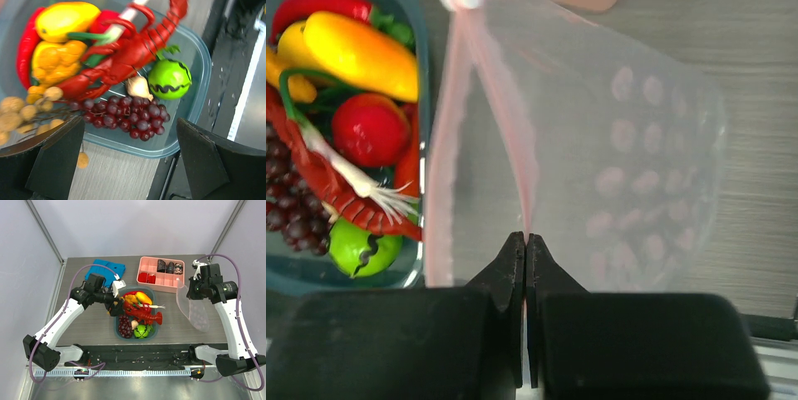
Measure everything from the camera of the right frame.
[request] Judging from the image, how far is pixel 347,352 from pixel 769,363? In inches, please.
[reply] 21.3
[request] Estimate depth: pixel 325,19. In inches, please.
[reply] 11.8
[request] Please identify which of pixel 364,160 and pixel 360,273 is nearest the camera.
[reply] pixel 364,160
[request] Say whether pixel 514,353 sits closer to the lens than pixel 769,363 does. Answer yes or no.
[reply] yes
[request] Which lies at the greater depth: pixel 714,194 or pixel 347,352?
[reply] pixel 714,194
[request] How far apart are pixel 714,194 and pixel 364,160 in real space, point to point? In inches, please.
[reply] 15.4
